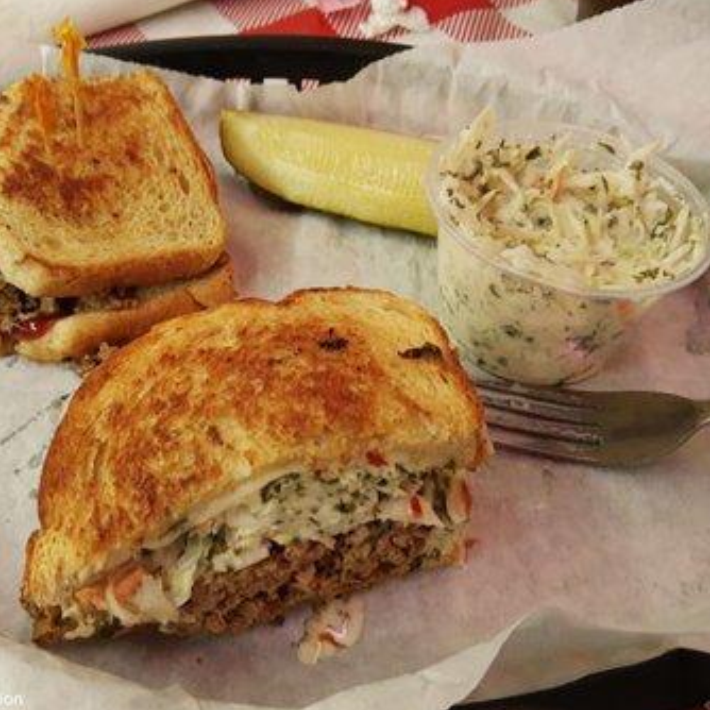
In camera coordinates, the plastic cup of coleslaw at column 558, row 296 has a depth of 37 cm.
Taking depth into account, the grilled sandwich half at column 251, row 468 and the pickle spear at column 332, row 166 are 14 cm apart.
The 3D distance between the crumb on paper at column 330, row 630 and the spot at pixel column 621, row 517 comes to 8 cm.
Measured in 3D, the distance from the plastic cup of coleslaw at column 558, row 296 to the spot at pixel column 602, row 92 is 9 cm.
In this photo, of the pickle spear and the crumb on paper at column 330, row 630, the more distant one is the pickle spear.
Judging by eye, the spot at pixel column 260, row 247 is 44 cm from the camera.
Relative to the camera, the grilled sandwich half at column 251, row 468 sits at a depth of 32 cm.
The distance from the camera to the spot at pixel column 602, row 92 is 43 cm.
